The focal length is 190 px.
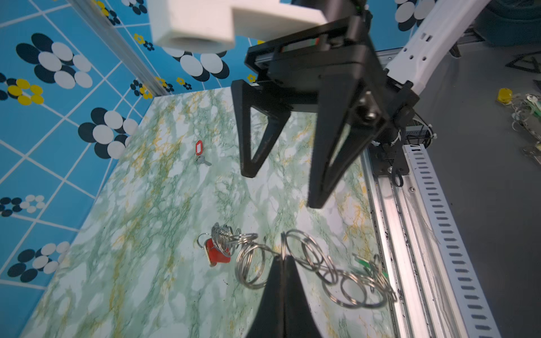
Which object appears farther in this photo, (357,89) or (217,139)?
(217,139)

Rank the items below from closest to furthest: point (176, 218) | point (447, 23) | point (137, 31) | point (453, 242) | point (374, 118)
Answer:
point (374, 118)
point (447, 23)
point (453, 242)
point (176, 218)
point (137, 31)

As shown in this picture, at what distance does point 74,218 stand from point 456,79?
3.471 ft

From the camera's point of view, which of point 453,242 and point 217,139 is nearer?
point 453,242

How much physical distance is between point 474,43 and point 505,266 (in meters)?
0.566

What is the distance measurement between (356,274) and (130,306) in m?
0.432

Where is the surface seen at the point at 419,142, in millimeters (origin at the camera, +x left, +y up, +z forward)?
(-305, 29, 419)

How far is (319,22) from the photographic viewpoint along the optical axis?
0.111 metres

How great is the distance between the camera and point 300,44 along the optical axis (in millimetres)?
117

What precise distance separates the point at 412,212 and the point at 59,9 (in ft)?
3.066

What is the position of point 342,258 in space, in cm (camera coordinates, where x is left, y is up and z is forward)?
(-10.8, -17.0, 33.7)

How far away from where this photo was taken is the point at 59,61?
480mm

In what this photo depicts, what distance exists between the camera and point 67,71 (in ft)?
1.625

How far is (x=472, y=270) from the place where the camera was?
11.64 inches

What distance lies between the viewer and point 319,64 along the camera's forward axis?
105 mm

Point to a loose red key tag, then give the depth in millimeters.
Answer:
(199, 148), 542 millimeters

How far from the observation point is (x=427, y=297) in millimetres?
290

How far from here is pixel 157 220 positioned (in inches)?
17.66
